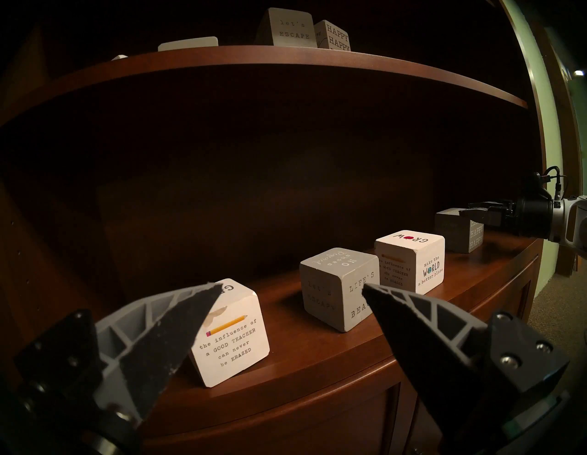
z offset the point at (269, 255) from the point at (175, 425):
12.8 inches.
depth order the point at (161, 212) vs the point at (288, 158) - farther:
The point at (288, 158).
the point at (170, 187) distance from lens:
16.2 inches.
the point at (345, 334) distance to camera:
10.0 inches.
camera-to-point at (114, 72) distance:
5.4 inches.
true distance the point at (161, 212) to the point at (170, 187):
2.0 inches.
